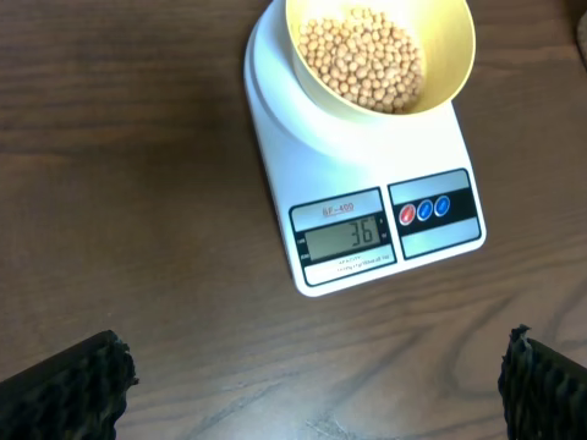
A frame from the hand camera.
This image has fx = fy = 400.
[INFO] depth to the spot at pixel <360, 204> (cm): 27
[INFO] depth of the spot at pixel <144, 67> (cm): 29
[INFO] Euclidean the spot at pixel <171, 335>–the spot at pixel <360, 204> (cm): 15
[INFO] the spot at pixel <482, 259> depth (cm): 30
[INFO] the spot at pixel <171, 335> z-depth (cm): 26
